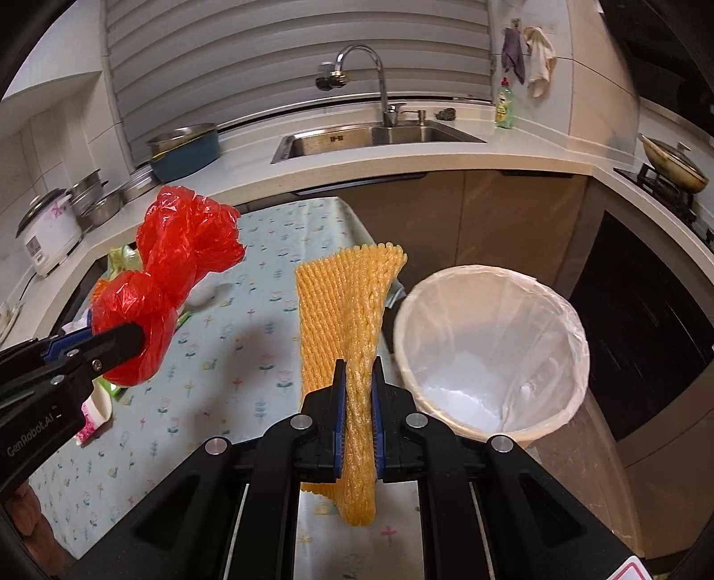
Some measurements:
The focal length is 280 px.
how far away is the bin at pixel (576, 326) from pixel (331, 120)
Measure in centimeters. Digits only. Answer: 103.0
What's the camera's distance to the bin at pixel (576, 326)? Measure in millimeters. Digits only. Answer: 269
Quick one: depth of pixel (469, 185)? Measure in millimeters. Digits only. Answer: 597
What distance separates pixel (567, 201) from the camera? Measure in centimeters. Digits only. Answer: 65.8
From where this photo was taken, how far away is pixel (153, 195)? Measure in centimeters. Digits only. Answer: 65.3
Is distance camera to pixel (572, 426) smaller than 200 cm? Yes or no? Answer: yes
